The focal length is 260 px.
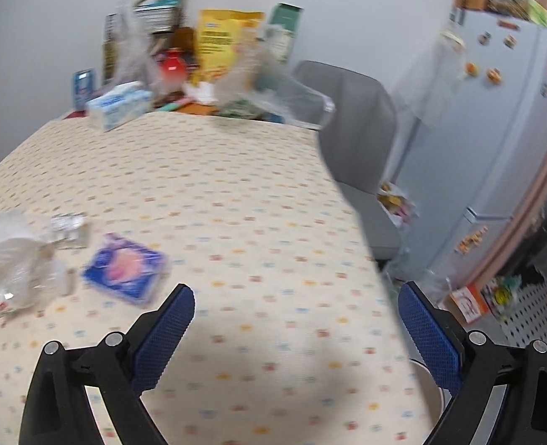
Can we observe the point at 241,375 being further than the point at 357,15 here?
No

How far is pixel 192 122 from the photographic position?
0.489 metres

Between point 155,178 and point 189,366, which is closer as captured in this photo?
point 189,366

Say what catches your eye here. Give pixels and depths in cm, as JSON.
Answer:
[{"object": "dotted tablecloth", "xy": [232, 218], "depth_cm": 30.4}, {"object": "white fridge", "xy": [483, 134], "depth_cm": 70.5}, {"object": "tissue pack", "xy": [119, 107], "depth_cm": 42.4}]

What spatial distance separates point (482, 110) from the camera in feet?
2.242

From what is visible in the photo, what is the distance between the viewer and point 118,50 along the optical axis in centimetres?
49.6

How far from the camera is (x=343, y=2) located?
70.2 centimetres

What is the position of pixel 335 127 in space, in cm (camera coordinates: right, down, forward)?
(23.9, -37.3, 94.0)

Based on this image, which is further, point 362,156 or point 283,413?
point 362,156

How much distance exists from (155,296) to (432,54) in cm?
132.1

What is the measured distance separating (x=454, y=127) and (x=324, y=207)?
0.931m

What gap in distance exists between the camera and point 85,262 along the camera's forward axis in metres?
0.209

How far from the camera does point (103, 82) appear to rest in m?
0.597

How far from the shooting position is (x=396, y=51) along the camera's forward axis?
2.763ft

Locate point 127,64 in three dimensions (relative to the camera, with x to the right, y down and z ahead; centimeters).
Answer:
(-39.1, -40.1, 49.7)

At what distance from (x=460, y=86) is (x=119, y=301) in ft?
4.132

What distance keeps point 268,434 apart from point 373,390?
9.3cm

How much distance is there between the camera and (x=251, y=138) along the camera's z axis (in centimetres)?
49.1
